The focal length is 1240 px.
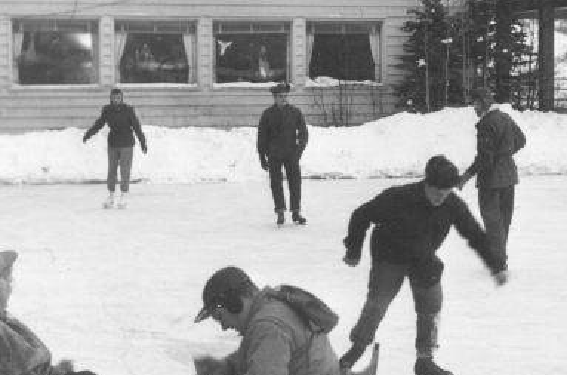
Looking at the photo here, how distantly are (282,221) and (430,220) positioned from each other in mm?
7884

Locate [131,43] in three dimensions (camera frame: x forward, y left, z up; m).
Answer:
(26.45, 3.20, 3.03)

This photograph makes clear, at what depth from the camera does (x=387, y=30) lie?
88.6ft

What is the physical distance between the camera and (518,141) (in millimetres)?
10891

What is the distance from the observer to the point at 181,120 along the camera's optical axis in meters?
26.2

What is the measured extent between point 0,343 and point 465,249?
941 centimetres

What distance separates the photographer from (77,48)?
2624 cm

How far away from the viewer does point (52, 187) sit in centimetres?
2116

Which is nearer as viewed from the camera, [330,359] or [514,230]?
[330,359]

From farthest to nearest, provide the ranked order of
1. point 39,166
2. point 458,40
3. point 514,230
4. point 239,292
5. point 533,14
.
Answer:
point 533,14, point 458,40, point 39,166, point 514,230, point 239,292

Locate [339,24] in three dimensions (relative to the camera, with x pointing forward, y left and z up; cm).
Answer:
(2694, -122, 355)

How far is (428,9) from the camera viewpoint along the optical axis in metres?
26.3

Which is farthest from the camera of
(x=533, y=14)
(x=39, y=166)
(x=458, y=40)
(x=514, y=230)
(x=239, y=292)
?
(x=533, y=14)

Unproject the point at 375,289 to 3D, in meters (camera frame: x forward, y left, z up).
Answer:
(7.41, -0.55, -0.61)

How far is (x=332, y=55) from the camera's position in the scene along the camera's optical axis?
2694 centimetres

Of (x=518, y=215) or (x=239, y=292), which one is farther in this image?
(x=518, y=215)

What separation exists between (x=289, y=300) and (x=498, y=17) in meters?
23.7

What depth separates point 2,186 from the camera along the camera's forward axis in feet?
70.8

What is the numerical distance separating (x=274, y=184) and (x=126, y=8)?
40.1ft

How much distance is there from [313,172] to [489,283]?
11.9 meters

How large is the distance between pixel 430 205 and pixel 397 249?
14.2 inches

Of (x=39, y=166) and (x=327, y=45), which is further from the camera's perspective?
(x=327, y=45)

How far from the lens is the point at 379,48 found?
27.0 m
